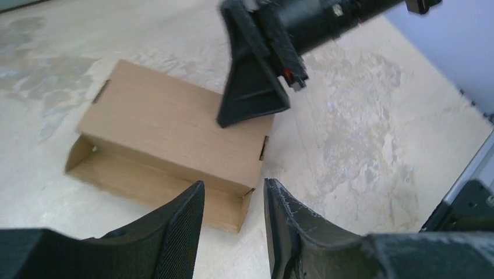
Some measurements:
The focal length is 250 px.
Estimate the camera's range to the box at x=153, y=145. I need it in centimetres.
It's about 24.2 cm away.
What left-right shift would put the TCP in line with the box at x=153, y=145 in centimetres?
8.6 cm left, more or less.
